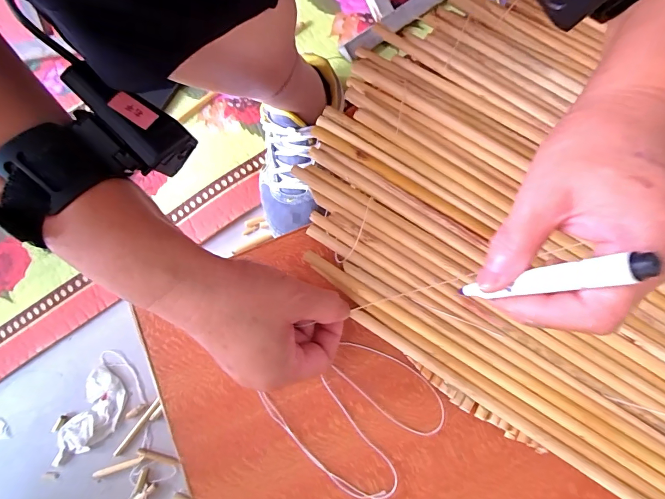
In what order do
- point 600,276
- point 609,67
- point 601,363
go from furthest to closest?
1. point 601,363
2. point 609,67
3. point 600,276

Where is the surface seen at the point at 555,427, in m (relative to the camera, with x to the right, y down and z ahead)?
(0.142, 0.114, 0.250)

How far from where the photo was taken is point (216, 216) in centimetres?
53.0

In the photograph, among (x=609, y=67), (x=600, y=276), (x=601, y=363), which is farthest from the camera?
(x=601, y=363)

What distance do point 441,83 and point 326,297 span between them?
19.4 centimetres

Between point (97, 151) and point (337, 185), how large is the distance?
0.502 ft

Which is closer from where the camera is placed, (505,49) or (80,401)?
(505,49)

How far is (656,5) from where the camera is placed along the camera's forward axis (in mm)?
185

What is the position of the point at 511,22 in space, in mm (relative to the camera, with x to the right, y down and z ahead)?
(141, -179, 309)

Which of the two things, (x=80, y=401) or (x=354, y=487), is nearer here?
(x=354, y=487)

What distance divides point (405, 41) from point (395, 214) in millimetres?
144

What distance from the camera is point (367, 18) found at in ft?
1.941

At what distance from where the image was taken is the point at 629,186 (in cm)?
16.4

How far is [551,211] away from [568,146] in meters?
0.032

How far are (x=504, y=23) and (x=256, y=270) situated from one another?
276mm

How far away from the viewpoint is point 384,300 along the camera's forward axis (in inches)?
10.58

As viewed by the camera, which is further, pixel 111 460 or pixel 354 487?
pixel 111 460

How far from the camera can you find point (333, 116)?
0.302 m

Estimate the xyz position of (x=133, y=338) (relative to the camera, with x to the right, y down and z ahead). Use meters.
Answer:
(-0.267, 0.120, 0.525)

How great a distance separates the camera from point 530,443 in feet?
0.840

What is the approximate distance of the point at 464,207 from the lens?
28.7 centimetres

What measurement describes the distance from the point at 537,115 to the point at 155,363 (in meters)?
0.342

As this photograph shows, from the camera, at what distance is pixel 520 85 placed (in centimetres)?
30.1
